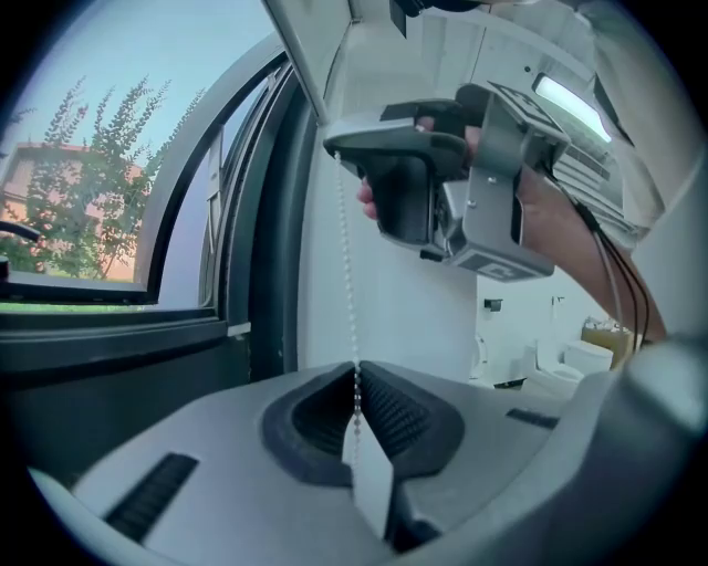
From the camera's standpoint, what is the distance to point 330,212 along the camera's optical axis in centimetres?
21.7

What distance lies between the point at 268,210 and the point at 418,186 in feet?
0.583

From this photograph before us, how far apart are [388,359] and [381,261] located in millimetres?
122

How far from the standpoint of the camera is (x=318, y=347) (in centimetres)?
20.7

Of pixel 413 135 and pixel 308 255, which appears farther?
pixel 308 255

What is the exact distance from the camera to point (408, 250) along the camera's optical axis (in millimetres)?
196

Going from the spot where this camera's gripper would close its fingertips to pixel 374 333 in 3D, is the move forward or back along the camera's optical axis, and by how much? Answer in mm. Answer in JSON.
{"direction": "forward", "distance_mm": 87}

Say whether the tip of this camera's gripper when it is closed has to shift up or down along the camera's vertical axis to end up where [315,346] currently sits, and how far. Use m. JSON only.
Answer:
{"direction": "down", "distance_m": 0.033}

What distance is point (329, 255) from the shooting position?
0.213m

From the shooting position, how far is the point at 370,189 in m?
0.133

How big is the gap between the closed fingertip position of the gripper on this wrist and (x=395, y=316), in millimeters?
94

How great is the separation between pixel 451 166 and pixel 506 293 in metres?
2.216

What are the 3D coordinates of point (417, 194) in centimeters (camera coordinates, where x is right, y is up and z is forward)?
(5.0, 7.0, 11.9)

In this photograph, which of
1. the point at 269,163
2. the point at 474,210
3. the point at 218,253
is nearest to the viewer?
the point at 474,210

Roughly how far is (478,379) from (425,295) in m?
1.770

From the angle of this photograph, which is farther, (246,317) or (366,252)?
(366,252)

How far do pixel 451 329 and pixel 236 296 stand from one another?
24.6cm

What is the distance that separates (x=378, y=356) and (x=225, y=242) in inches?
8.60

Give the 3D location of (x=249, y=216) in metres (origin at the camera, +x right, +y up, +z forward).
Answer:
(-0.120, 0.074, 0.164)

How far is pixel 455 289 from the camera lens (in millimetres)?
183

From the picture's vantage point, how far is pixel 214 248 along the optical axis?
174 mm

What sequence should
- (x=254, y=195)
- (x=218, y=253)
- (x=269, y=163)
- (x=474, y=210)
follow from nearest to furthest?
(x=474, y=210), (x=218, y=253), (x=254, y=195), (x=269, y=163)

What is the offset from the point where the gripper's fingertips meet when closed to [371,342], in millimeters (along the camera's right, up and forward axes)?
(12, -22, 87)

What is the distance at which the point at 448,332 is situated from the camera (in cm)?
18.1

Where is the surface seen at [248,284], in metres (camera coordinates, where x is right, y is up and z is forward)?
(-0.119, -0.004, 0.168)

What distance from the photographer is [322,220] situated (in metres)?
0.217

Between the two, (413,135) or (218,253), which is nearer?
(413,135)
